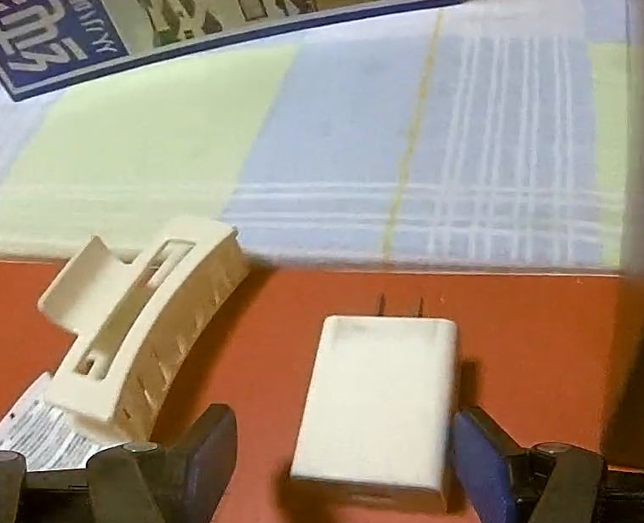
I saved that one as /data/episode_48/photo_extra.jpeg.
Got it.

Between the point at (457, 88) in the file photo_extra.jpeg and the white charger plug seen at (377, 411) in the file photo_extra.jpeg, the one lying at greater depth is the point at (457, 88) in the file photo_extra.jpeg.
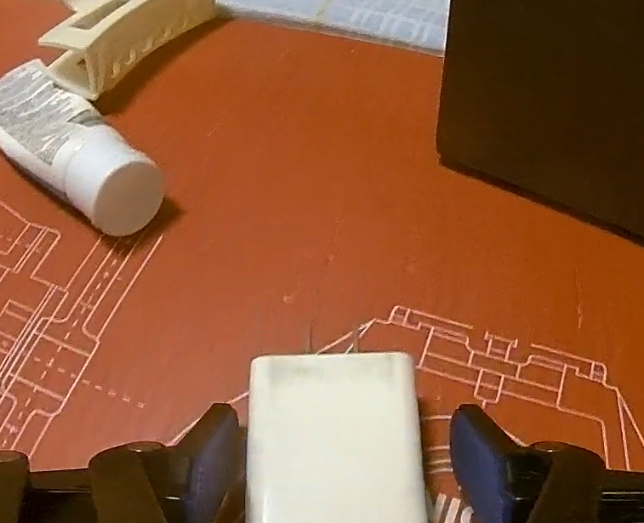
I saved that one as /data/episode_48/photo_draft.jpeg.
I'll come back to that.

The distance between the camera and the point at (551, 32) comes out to 16 cm.
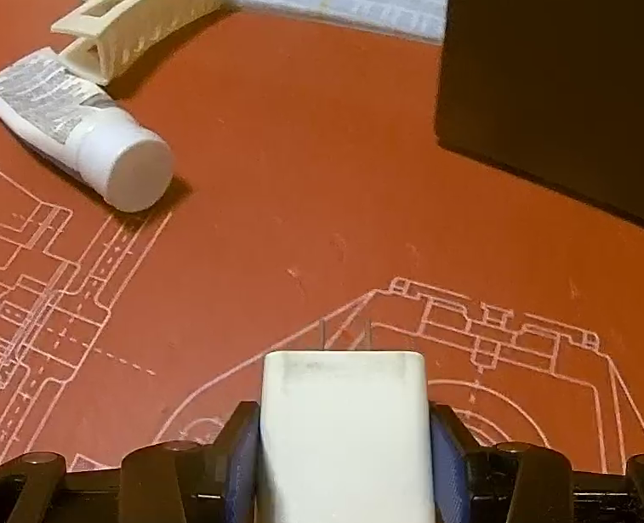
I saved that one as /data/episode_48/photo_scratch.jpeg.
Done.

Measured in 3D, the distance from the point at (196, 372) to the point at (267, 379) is 5 cm.
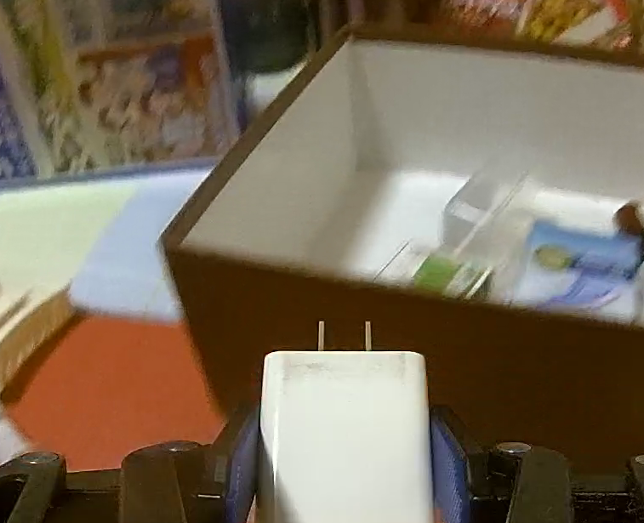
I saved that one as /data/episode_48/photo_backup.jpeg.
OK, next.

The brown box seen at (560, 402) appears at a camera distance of 22 cm.
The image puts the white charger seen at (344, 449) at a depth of 12 cm.
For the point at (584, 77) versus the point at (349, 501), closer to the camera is the point at (349, 501).
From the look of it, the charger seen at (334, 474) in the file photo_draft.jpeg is 12 cm from the camera.
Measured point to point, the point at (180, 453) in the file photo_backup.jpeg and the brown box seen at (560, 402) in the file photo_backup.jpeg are 17 cm apart.
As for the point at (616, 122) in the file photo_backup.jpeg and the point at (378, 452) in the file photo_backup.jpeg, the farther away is the point at (616, 122) in the file photo_backup.jpeg.
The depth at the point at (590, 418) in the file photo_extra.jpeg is 17 cm.
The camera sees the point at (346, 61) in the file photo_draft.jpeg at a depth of 27 cm.
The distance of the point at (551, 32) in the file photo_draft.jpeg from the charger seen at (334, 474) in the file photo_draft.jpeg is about 13 cm.
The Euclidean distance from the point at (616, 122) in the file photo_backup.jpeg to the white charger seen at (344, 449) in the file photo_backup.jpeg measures 35 cm.
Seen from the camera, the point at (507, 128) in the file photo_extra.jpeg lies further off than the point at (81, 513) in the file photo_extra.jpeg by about 16 cm.
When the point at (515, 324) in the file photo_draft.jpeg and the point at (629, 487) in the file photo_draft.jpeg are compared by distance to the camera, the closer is the point at (629, 487) in the file photo_draft.jpeg.
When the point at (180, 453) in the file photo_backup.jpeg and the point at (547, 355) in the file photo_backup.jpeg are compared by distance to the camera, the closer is the point at (180, 453) in the file photo_backup.jpeg.
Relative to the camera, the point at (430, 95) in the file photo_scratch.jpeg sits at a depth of 25 cm.
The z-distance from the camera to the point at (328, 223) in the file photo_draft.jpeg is 21 cm.
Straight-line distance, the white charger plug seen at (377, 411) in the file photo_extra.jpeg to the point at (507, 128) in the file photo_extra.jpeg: 14 cm.
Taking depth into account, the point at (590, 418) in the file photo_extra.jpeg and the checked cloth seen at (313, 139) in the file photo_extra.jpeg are 16 cm apart.
